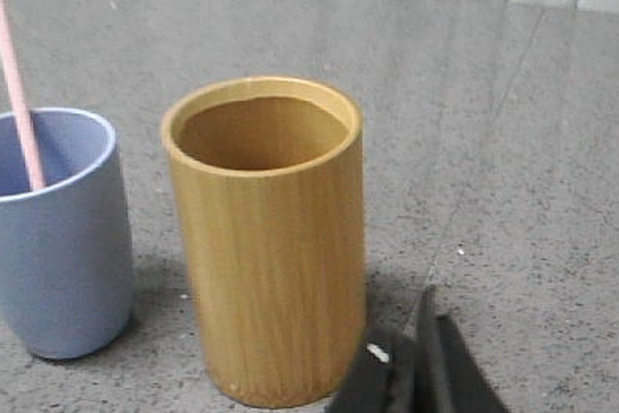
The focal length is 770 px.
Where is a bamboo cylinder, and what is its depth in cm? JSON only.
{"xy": [268, 245], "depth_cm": 30.7}
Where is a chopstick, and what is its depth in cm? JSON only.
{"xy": [0, 33], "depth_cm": 36.5}
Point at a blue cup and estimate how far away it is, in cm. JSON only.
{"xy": [30, 237], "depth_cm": 32.8}
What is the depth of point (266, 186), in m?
0.292
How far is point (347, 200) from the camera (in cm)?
32.0
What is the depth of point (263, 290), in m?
0.319
